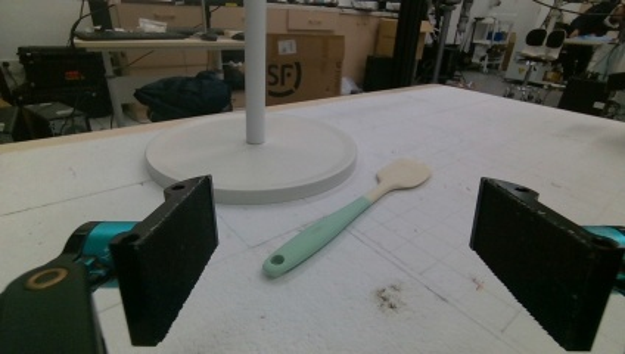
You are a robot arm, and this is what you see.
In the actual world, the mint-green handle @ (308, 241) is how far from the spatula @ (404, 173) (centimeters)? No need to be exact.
15 centimeters
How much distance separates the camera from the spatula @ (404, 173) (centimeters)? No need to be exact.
31 centimeters
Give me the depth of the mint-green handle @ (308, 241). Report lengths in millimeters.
204 millimeters
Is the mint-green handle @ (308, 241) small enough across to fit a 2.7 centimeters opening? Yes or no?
Yes
